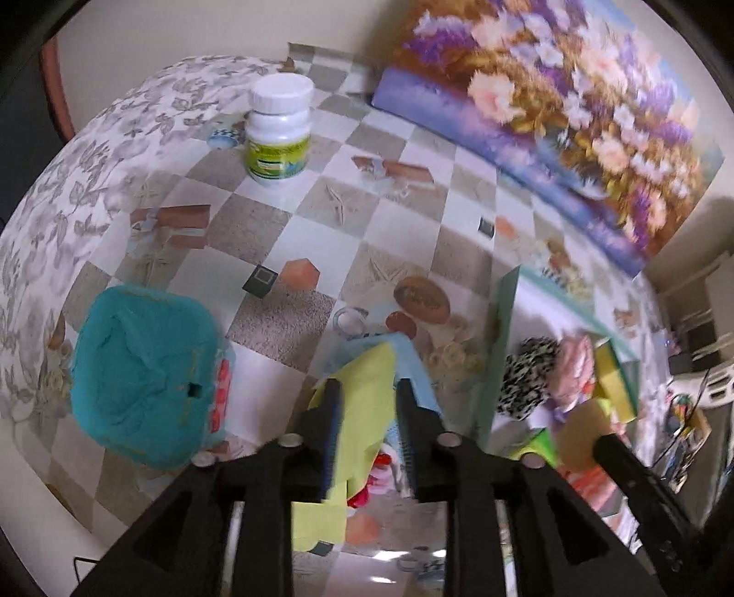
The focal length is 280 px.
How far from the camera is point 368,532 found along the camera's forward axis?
0.546 ft

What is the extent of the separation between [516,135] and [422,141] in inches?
5.72

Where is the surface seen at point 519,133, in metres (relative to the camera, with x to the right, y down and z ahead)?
(0.222, -0.261, 0.299)

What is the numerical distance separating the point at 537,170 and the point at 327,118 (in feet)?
1.032

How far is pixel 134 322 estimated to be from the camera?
0.316 ft

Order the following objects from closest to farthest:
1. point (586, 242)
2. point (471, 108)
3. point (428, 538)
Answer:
point (428, 538) → point (471, 108) → point (586, 242)

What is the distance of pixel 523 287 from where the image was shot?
26.7cm

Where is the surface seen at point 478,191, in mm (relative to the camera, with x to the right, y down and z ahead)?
(144, -158, 314)

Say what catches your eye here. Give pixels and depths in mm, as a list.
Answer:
- teal pouch [142,377]: 91 mm
- yellow-green cloth [353,413]: 151 mm
- table [274,220]: 232 mm

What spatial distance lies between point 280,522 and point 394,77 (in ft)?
1.475

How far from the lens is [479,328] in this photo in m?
0.246

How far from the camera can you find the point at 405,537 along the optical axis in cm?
17.0

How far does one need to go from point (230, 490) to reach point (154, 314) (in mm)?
86

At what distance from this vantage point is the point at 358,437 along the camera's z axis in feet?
0.497

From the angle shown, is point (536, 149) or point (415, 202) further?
point (536, 149)

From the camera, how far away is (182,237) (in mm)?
205

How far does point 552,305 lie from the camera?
0.271 metres
